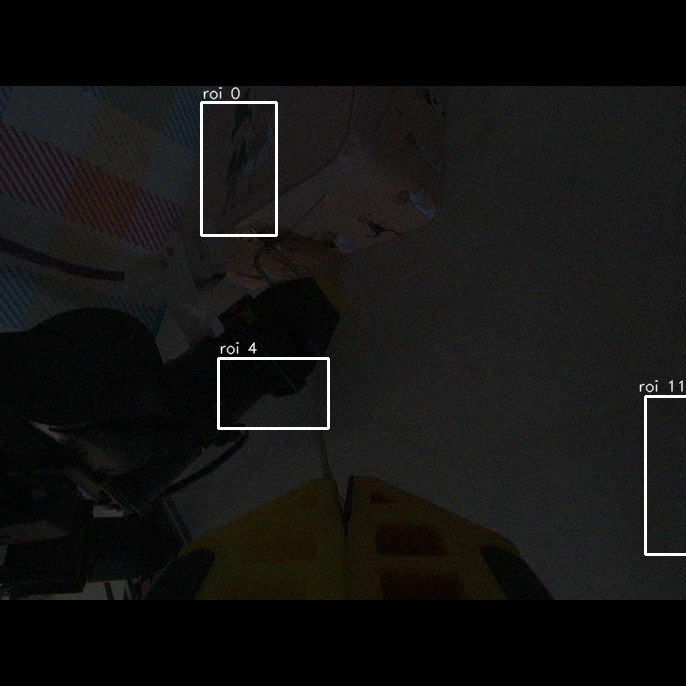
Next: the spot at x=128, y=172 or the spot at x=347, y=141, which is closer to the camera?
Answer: The spot at x=347, y=141 is closest.
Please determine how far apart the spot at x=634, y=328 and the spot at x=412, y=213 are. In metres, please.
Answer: Around 0.146 m.
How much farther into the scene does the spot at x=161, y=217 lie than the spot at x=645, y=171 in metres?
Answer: Just about 0.490 m.
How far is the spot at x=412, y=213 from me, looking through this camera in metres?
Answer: Its depth is about 0.274 m.
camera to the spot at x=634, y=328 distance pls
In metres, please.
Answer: 0.180 m or so.
